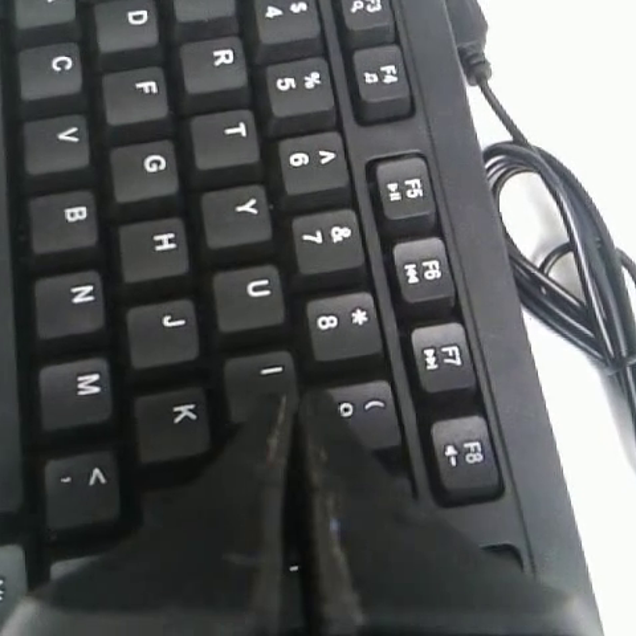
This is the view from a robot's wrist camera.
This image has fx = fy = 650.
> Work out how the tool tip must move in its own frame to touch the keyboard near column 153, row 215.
3.1 centimeters to the left, then 3.9 centimeters up, then 4.1 centimeters forward
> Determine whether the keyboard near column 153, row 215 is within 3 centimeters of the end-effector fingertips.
No
